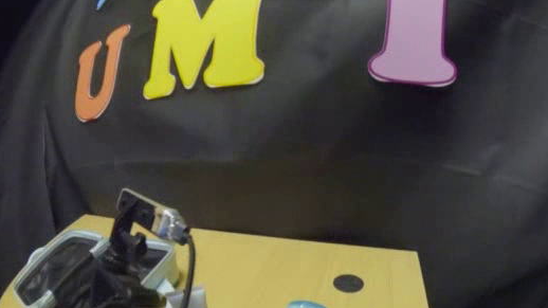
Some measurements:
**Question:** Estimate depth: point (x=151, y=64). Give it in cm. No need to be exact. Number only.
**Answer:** 78

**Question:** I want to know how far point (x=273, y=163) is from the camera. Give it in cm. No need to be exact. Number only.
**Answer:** 68

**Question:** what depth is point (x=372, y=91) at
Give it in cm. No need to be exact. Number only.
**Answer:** 59

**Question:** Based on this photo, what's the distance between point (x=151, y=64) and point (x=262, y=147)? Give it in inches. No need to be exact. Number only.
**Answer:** 16

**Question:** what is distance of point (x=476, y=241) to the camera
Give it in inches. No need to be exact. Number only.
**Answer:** 22

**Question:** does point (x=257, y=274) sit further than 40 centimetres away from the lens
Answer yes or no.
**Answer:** Yes

